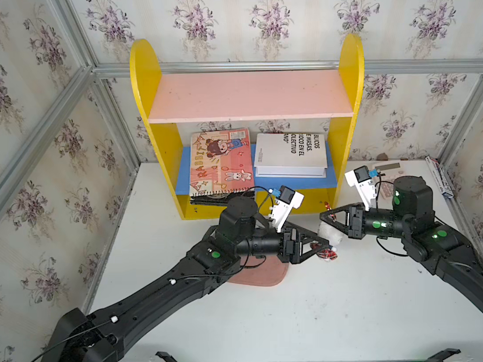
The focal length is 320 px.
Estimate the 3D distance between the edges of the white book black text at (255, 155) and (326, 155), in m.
0.219
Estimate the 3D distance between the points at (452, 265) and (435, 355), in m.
0.289
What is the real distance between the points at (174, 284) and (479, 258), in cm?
49.2
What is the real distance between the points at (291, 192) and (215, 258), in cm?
19.7
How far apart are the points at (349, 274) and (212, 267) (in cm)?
50.2
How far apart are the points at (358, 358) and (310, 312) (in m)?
0.159
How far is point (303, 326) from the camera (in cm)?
84.7
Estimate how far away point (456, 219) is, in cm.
108.8
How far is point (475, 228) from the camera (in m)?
1.104
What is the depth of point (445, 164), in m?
1.262
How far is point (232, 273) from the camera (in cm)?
59.5
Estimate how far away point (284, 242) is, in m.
0.619
